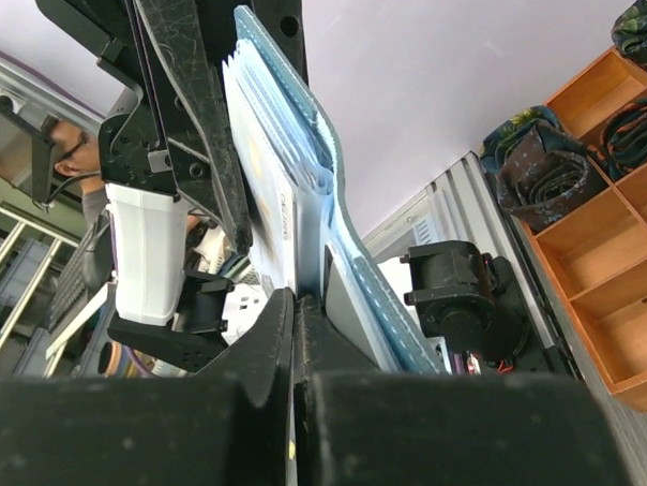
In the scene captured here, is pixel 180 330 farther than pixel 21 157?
No

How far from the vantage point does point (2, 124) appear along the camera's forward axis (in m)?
0.509

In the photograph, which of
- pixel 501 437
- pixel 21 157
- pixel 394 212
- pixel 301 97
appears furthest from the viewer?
pixel 394 212

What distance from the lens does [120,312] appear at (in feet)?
1.412

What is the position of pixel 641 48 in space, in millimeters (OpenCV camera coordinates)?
(301, -184, 451)

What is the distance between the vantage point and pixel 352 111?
0.656m

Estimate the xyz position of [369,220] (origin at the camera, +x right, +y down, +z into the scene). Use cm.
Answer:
(7.7, -3.9, 80.1)

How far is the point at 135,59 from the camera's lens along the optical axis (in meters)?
0.268

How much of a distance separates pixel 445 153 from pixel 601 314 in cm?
35.6

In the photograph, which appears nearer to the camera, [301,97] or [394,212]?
[301,97]

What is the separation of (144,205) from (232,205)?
0.730ft

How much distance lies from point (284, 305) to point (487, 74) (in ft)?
1.968

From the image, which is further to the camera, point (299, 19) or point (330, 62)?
point (330, 62)

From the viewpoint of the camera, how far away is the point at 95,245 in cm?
58.8

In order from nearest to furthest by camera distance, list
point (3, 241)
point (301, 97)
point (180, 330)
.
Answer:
point (301, 97) < point (180, 330) < point (3, 241)

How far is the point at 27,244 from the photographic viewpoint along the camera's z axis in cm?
378.3

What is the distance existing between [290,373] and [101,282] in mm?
564

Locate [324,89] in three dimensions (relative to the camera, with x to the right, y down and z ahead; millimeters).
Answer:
(0, -209, 632)

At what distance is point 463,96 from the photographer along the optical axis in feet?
2.120

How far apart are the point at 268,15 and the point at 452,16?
0.484 metres

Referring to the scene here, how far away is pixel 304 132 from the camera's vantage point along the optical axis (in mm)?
112

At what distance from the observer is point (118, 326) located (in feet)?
1.405

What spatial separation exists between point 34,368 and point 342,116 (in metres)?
3.699
